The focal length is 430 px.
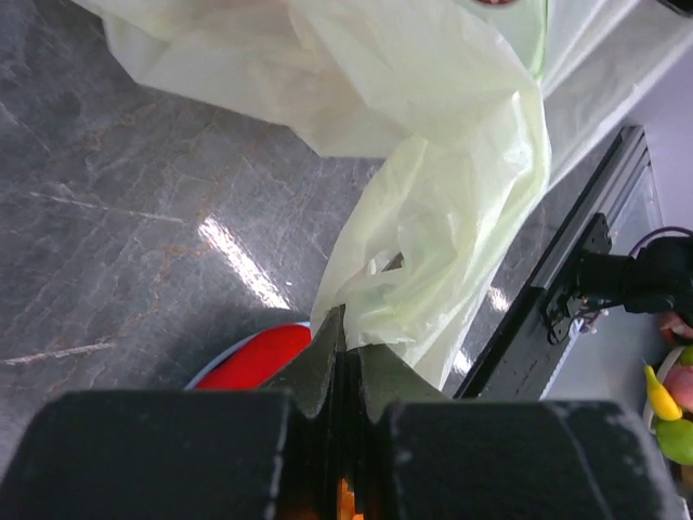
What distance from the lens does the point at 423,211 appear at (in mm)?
123

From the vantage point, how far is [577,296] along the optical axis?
0.577 meters

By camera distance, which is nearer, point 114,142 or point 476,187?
point 476,187

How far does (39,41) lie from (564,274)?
574 mm

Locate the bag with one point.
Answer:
(455, 217)

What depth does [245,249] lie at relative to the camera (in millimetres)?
289

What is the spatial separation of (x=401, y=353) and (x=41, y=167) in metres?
0.213

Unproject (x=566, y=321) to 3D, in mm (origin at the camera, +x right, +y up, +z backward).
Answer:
(291, -81, -573)

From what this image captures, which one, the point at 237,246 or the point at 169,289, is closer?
the point at 169,289

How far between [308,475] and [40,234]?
228mm

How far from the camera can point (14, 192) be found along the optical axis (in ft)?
0.689

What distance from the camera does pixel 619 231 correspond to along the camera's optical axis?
679mm

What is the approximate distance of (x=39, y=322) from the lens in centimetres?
22.1

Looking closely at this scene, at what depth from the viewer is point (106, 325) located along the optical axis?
241mm

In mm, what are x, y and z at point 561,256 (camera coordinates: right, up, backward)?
(277, 7, -559)

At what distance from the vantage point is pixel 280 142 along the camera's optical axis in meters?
0.298
